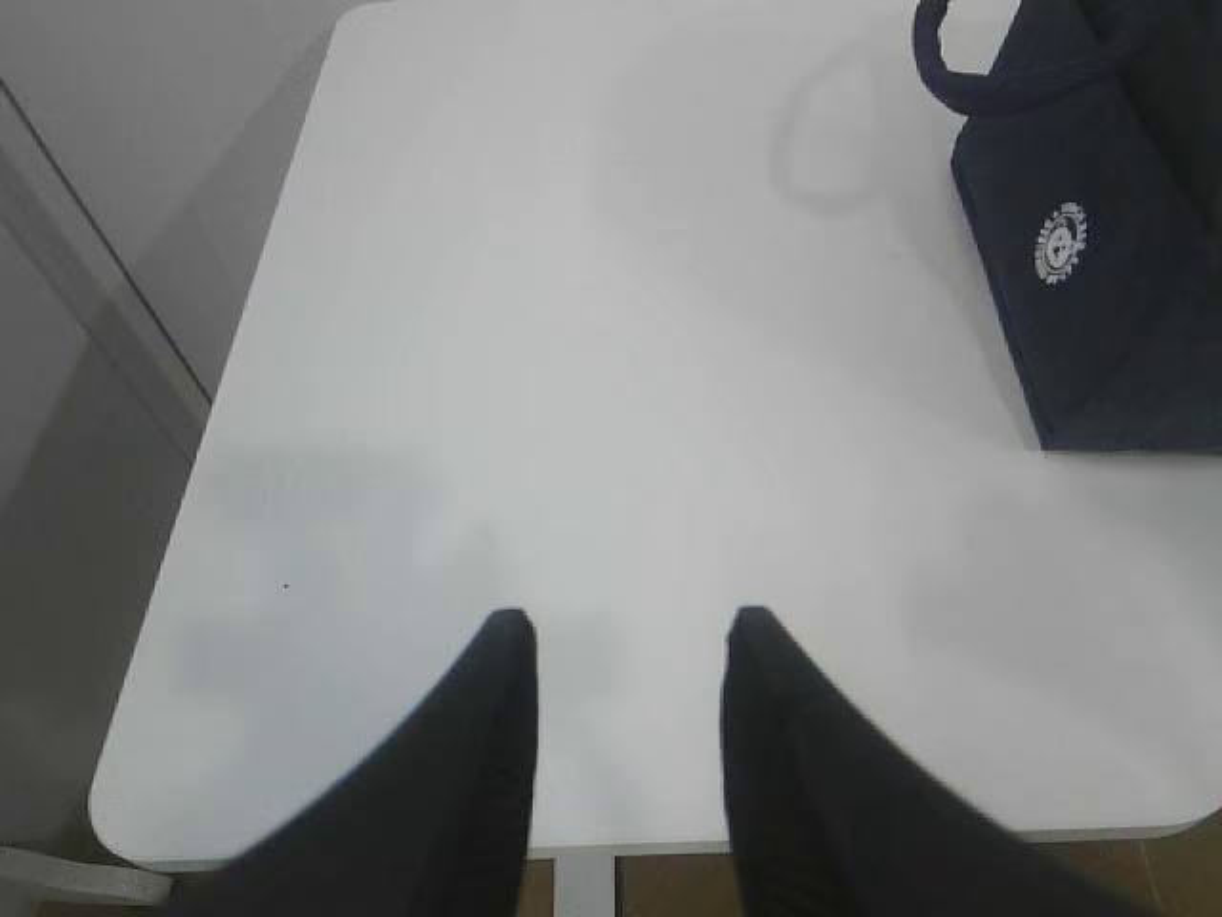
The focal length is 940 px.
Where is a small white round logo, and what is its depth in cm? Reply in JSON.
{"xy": [1060, 241], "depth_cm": 35.4}
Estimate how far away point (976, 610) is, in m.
0.34
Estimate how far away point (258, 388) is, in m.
0.42
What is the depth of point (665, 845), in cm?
29.4
